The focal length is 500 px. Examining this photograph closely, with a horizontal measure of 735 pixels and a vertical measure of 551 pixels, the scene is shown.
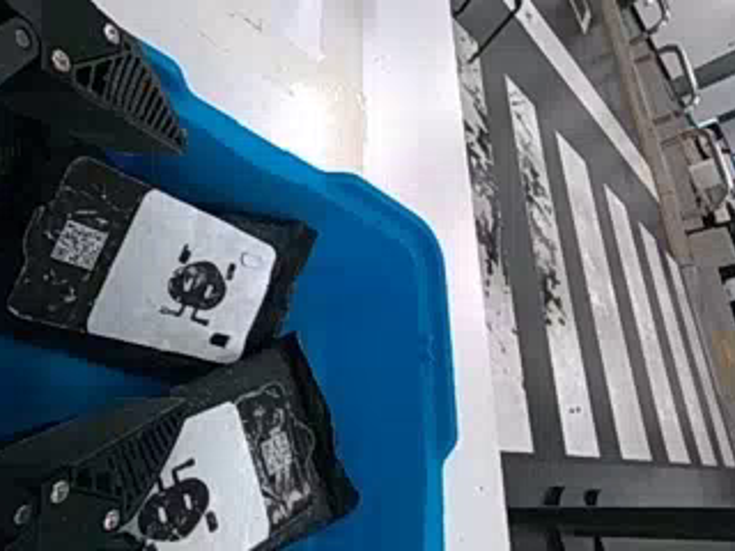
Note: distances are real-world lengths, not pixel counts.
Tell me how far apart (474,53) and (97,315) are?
2.996 meters

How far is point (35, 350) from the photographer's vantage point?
17.9cm

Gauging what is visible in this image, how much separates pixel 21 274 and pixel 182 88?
0.086 m

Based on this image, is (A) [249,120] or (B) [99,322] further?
(A) [249,120]

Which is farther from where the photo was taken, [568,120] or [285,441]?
[568,120]

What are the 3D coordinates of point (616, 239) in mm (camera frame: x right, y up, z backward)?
(1975, 283, -3966)

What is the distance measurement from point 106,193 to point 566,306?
281.8cm

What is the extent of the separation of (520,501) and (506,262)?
1020 mm

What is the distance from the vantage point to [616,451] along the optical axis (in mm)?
2657

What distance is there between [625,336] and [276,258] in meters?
3.657

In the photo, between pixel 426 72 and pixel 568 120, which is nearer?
pixel 426 72

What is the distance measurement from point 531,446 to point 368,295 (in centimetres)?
195.6

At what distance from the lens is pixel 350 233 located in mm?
263

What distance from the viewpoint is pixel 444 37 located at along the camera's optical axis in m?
0.578

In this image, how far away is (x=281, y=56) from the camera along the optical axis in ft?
1.130

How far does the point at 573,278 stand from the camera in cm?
293.4

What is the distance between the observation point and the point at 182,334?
196mm

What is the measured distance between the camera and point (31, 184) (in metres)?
0.153

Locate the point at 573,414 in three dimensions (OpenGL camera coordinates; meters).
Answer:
(0.975, -0.661, -2.375)

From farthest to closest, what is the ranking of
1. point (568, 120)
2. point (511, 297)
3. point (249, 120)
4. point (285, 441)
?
point (568, 120) → point (511, 297) → point (249, 120) → point (285, 441)

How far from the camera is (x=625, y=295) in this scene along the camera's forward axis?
3.681 meters

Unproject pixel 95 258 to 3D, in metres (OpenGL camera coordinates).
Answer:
(-0.093, 0.006, -0.169)

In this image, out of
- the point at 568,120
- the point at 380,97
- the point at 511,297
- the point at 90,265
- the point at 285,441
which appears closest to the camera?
the point at 90,265
